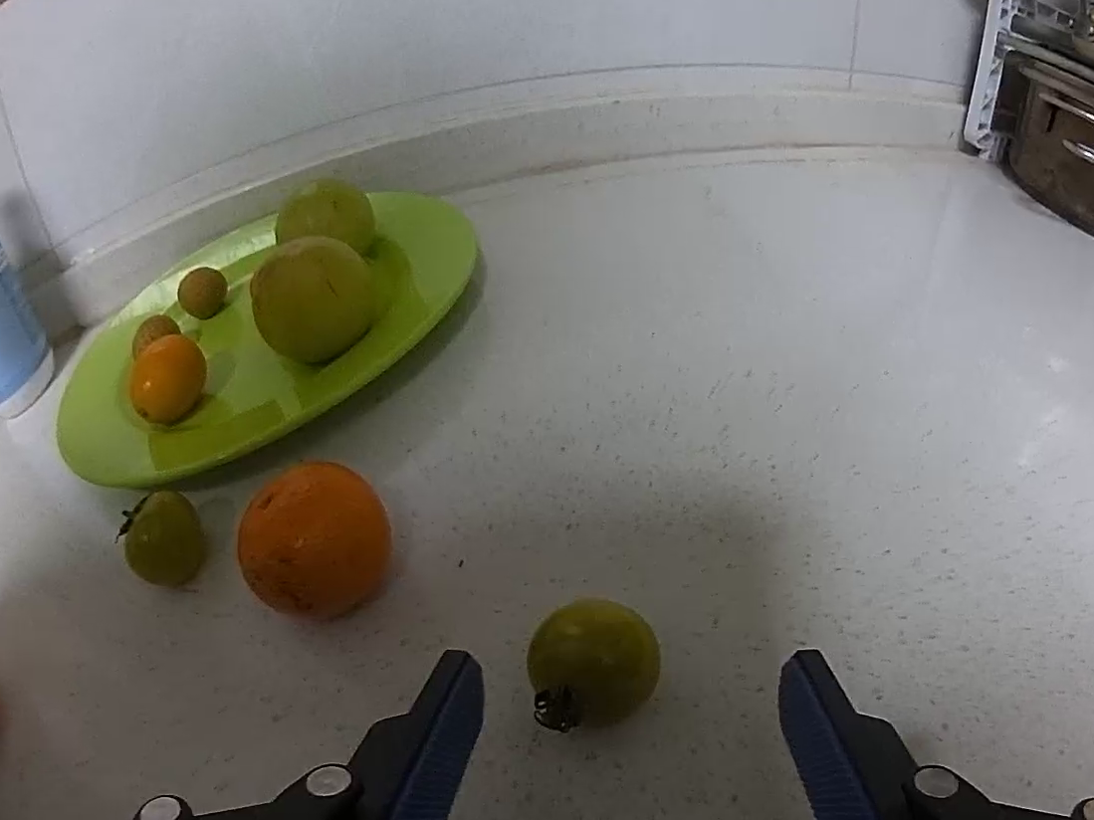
In a depth map coloured red for near and blue for far, would the yellow-green fruit at <315, 294> be bluer than the green tomato at <591, 653>? Yes
Would it be wrong to deny that the yellow-green fruit at <315, 294> is to the left of the green tomato at <591, 653>, from the camera's perspective? Yes
To push the green tomato at <591, 653> closer to the yellow-green fruit at <315, 294>, which way in the camera image should the gripper shove it, left or right? Left
If the photo were flipped horizontally, which side would the green plate at <260, 397> be on, left or right? Right
If this photo were printed and then turned round through a half circle, which side would the green plate at <260, 397> be on, right or left? Right
